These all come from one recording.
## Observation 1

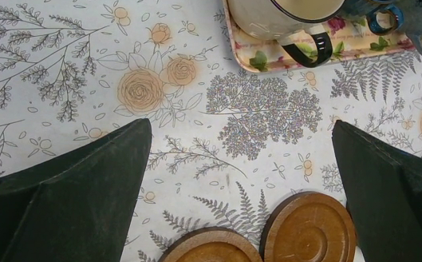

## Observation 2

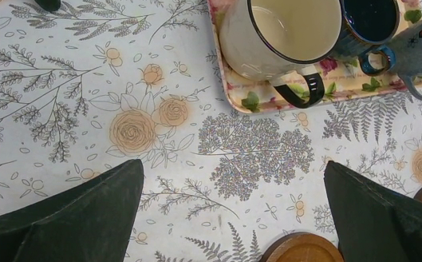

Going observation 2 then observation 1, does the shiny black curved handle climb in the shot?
Yes.
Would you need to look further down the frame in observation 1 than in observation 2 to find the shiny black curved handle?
No.
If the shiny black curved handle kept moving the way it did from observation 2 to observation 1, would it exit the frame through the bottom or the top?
The top.
